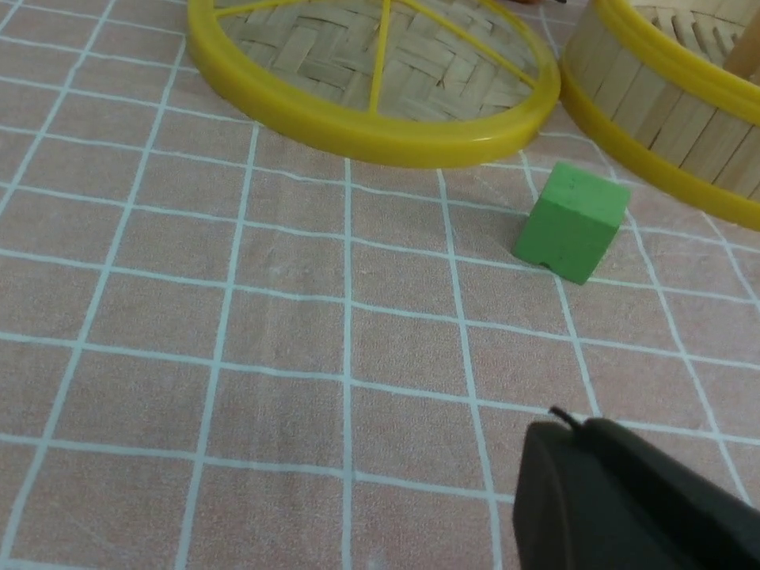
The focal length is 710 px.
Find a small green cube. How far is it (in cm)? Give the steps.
Location: (571, 221)
Edges: (550, 269), (597, 175)
Apparent size = √((597 − 550)² + (269 − 175)²) = 105 px
Physical size ≈ 4.6 cm
Depth = focal length × physical size / apparent size = 710 × 4.6 / 105 = 31.1 cm
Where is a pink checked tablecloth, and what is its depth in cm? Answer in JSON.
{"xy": [99, 357], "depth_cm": 24.7}
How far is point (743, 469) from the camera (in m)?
0.260
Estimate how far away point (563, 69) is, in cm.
44.3
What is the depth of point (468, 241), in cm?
32.8
